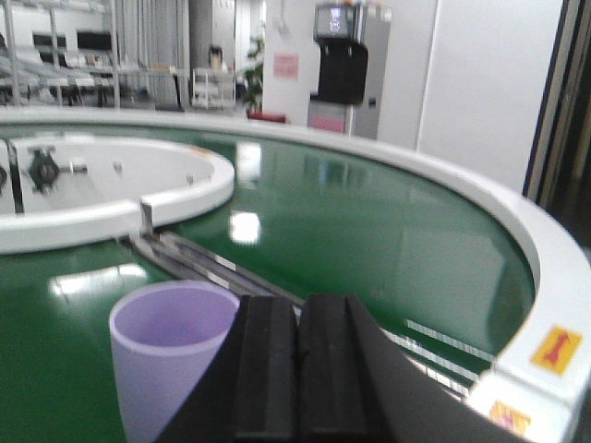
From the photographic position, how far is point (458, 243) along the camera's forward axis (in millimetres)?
702

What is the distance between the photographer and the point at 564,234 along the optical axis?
656 millimetres

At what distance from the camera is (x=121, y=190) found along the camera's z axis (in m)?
1.10

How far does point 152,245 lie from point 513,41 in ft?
9.59

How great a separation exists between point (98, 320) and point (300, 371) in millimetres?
407

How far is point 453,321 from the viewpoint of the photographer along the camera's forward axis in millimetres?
482

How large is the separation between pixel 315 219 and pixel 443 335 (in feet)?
1.14

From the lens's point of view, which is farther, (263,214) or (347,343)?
(263,214)

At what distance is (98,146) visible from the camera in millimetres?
1071

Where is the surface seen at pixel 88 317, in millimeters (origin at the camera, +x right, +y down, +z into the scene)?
(-198, 109, 444)

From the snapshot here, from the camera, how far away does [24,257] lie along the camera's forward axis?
1.838 feet

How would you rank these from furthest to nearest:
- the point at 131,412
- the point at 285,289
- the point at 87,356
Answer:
the point at 285,289, the point at 87,356, the point at 131,412

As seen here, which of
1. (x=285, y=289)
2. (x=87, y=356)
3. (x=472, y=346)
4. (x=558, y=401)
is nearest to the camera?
(x=558, y=401)

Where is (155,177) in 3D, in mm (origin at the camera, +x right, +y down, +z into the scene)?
(-328, -65, 1085)

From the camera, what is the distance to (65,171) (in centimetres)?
104.9

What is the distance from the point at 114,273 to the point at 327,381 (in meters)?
0.50

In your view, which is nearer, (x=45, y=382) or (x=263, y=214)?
(x=45, y=382)

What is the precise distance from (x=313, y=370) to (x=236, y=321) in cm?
2.3

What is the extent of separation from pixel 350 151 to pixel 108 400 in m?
1.10

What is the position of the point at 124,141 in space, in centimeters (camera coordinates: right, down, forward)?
(-40.3, -15.1, 109.2)

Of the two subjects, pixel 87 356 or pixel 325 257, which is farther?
pixel 325 257

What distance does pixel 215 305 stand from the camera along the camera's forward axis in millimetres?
307

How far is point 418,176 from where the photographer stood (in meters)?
1.12
